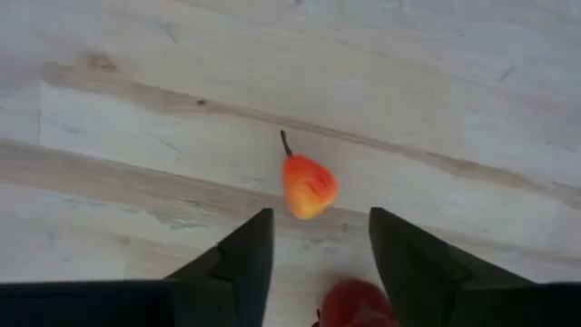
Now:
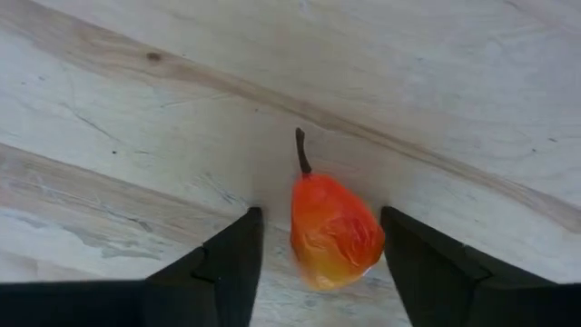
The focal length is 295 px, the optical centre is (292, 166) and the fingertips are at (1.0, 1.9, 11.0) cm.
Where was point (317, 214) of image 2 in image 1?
[297, 174]
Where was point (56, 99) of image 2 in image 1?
[148, 132]
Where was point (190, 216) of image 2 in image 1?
[225, 194]
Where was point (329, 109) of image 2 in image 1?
[298, 119]
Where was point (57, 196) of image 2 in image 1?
[145, 191]
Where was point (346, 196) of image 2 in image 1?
[313, 163]
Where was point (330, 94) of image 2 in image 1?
[297, 111]
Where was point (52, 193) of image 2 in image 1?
[142, 189]
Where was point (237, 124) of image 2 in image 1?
[248, 134]
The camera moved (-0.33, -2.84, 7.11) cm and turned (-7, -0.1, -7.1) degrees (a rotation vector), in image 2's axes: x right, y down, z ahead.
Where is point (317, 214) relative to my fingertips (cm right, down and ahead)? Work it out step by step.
Match in image 1: (297, 174)
Lens distortion: small
With the camera's turn undone = (297, 174) rotated by (7, 0.1, 7.1) degrees = (299, 139)
Shift in y = 139 - 214 = -75 px
Pixels from centre = 139 - 166 = -27 px
Depth = (focal length · move down - pixels from centre · move ahead) / shift = (295 · (-2.84) - (-27) · 7.11) / (-75) = (-837.8 - (-191.97)) / (-75) = -645.83 / (-75) = 8.6 cm
Right of the camera = (x - centre x) · depth / focal length = (317 - 292) · 8.6 / 295 = 0.7 cm
Down from the camera = (y - centre y) · depth / focal length = (214 - 166) · 8.6 / 295 = 1.4 cm
Offset = (right, down, depth) - fingertips = (0.7, 1.4, 8.6) - (1.0, 1.9, 11.0) = (-0.3, -0.5, -2.4) cm
Between the fingers? maybe
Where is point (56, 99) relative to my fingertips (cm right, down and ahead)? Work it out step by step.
Match in image 1: (148, 132)
Lens distortion: small
With the camera's turn undone = (148, 132) rotated by (7, 0.1, 7.1) degrees = (153, 77)
Shift in x = 153 - 56 = 97 px
Pixels from centre = 153 - 292 = -139 px
Depth = (focal length · move right - pixels from centre · move ahead) / shift = (295 · (-0.33) - (-139) · 7.11) / 97 = (-97.35 - (-988.29)) / 97 = 890.94 / 97 = 9.2 cm
Right of the camera = (x - centre x) · depth / focal length = (56 - 292) · 9.2 / 295 = -7.4 cm
Down from the camera = (y - centre y) · depth / focal length = (99 - 166) · 9.2 / 295 = -2.1 cm
Offset = (right, down, depth) - fingertips = (-7.4, -2.1, 9.2) - (1.0, 1.9, 11.0) = (-8.4, -4.0, -1.8) cm
Between the fingers? no
